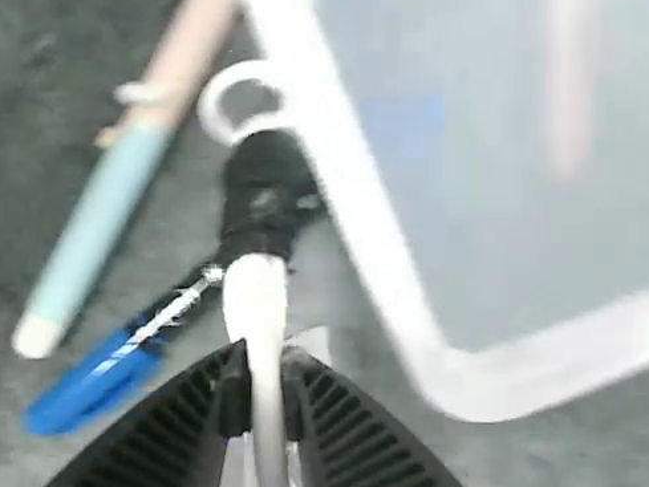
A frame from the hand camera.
> Could you tell me how far apart point (120, 15) and point (639, 471) really are (cm)? A rough figure will do.
20 centimetres.
> So how far is point (202, 414) from point (247, 319) (cm)? A rough figure will do.
3 centimetres.
> Would you say point (120, 15) lies more than 40 centimetres from where the camera is? Yes or no?
No.
> Is it point (247, 319) or point (155, 136) that's farther from the camera?
Point (155, 136).
> Could you estimate how far point (639, 471) is from the camera (cm)? A rough figure will do.
18 centimetres.
> which is nearer, point (254, 238) or point (567, 278)
Point (254, 238).
